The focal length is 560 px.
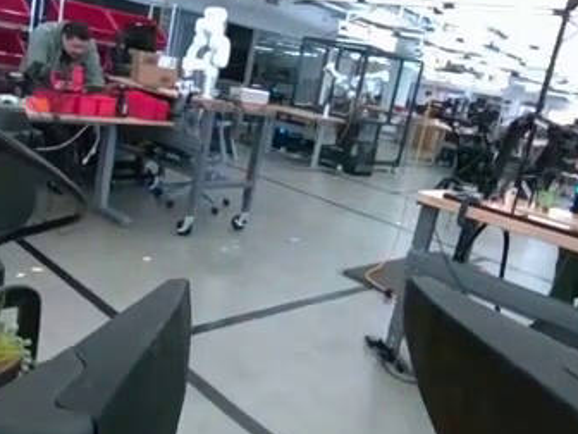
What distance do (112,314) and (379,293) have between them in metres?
1.61

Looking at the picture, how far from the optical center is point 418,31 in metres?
5.32

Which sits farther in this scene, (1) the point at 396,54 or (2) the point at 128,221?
(1) the point at 396,54

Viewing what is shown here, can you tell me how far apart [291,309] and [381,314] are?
0.53 meters

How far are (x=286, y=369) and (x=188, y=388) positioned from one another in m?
0.47

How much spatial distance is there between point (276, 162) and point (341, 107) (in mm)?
1114

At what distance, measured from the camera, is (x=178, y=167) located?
389.5cm

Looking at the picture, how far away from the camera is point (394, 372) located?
2517mm

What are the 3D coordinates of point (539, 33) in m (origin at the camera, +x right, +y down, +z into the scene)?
(2.148, -1.586, 4.919)

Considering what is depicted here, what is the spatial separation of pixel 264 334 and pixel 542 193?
1.34 m

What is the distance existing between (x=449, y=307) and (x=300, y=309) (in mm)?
2883

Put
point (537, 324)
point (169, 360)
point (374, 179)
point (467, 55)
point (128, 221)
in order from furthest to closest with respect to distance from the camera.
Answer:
point (374, 179)
point (467, 55)
point (128, 221)
point (537, 324)
point (169, 360)

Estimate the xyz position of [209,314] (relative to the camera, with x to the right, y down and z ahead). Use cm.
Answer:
(-39.3, 46.9, 267.6)

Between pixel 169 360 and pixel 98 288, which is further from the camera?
pixel 98 288

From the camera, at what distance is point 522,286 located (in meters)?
2.21

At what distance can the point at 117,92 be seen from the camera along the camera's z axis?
3320 millimetres

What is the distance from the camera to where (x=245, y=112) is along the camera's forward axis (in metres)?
3.60

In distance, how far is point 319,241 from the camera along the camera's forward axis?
4048 millimetres

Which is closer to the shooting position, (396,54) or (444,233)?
(444,233)

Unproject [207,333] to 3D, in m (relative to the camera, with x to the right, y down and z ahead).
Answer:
(-0.374, 0.522, 2.492)

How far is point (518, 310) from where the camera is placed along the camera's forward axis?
218.0cm

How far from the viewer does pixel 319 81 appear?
5572 millimetres

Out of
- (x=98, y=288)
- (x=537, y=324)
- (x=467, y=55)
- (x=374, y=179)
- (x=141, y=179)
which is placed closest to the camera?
(x=537, y=324)
